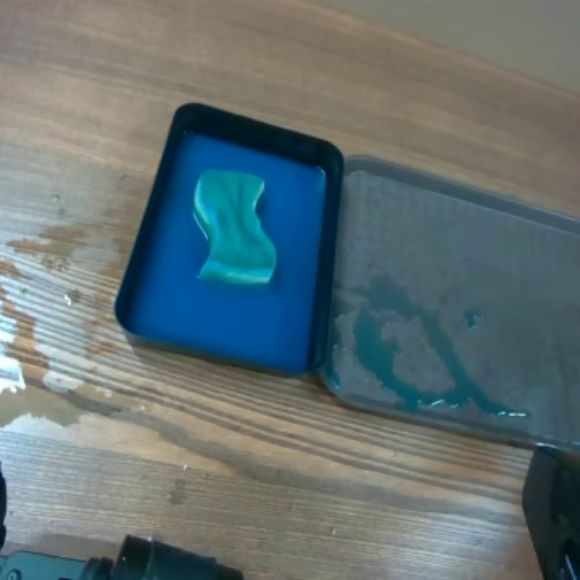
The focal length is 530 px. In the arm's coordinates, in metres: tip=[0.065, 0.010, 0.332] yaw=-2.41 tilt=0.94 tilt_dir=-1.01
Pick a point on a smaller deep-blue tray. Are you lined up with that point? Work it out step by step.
Smaller deep-blue tray: at (153, 281)
Spot straight below the gripper: (156, 534)
Error right in the picture ≈ -0.022 m
Error up in the picture ≈ 0.213 m
Picture right, in the arm's axes = (cos(yaw), sin(yaw)) = (cos(-2.41), sin(-2.41)) = (-0.744, -0.668)
Picture up, in the arm's axes = (-sin(yaw), cos(yaw)) = (0.668, -0.744)
Move = error right · picture right + error up · picture up = -0.022 · (-0.744, -0.668) + 0.213 · (0.668, -0.744) = (0.159, -0.144) m
Target = tip + move = (0.065, 0.010) + (0.159, -0.144) = (0.224, -0.134) m
Length of the move = √(0.159² + (-0.144)²) = 0.215 m
Lined up (within 0.02 m)? 0.215 ≥ 0.02, so no
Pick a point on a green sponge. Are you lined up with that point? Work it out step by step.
Green sponge: at (236, 229)
Spot straight below the gripper: (156, 534)
Error right in the picture ≈ 0.048 m
Error up in the picture ≈ 0.263 m
Picture right, in the arm's axes = (cos(yaw), sin(yaw)) = (cos(-2.41), sin(-2.41)) = (-0.744, -0.668)
Picture up, in the arm's axes = (-sin(yaw), cos(yaw)) = (0.668, -0.744)
Move = error right · picture right + error up · picture up = 0.048 · (-0.744, -0.668) + 0.263 · (0.668, -0.744) = (0.140, -0.228) m
Target = tip + move = (0.065, 0.010) + (0.140, -0.228) = (0.205, -0.218) m
Length of the move = √(0.140² + (-0.228)²) = 0.268 m
Lined up (within 0.02 m)? 0.268 ≥ 0.02, so no
